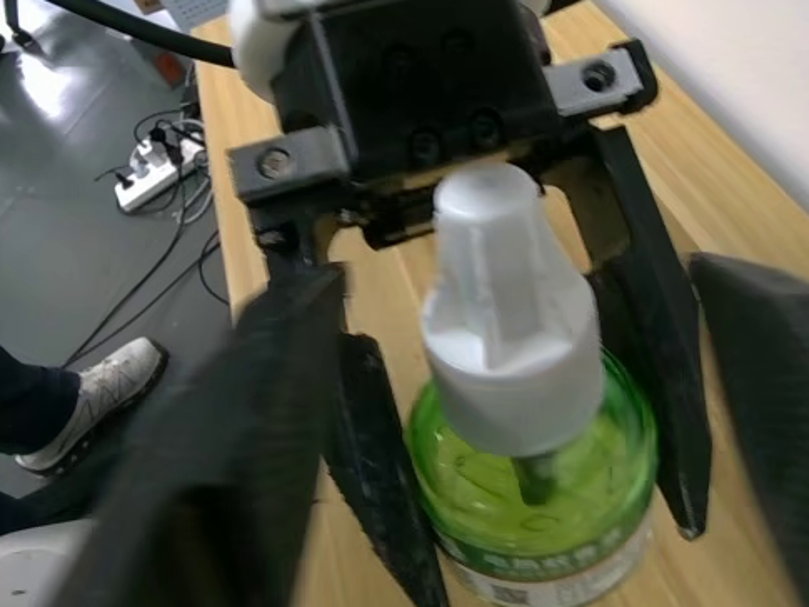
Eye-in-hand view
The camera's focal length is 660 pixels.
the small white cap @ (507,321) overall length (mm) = 46
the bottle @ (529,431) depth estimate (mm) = 101
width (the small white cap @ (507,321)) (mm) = 27
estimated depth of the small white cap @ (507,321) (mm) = 96
